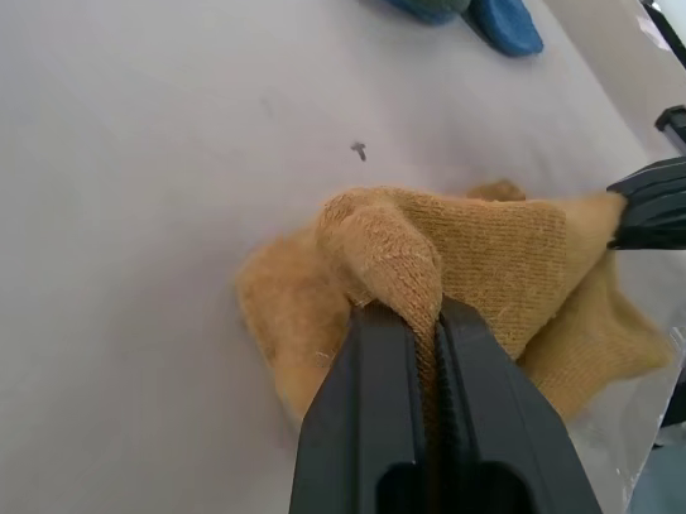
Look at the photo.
1. Range to pixel (511,142), in centimetres? Tell me briefly.
It's roughly 26.5cm from the lens.
2. Compute the norm of the vector from pixel (41,472) to pixel (158,355). Report lengths in centimetres. Tell me briefly.
I'd say 3.3cm.
3. Could you estimate how far pixel (158,355) is from the camera, in centimetres? Tell me briefly.
Depth: 12.2cm.
4. Quick sanity check: pixel (590,59) more than 50cm out from the camera? (yes/no)
no
5. Camera-to-pixel (557,35) range, in centimetres? Tell me briefly.
It's about 38.1cm away.
6. What distance separates pixel (205,311) from the camera, in centimetres? Tell me briefly.
Looks like 13.3cm.
7. Let me check the distance from pixel (557,35) to pixel (590,59). Report lengths in centimetres. Tell me briefly.
It comes to 4.2cm.
8. Of pixel (41,472) and pixel (600,475), which lies nearer to the camera? Tell me briefly.
The closer one is pixel (41,472).
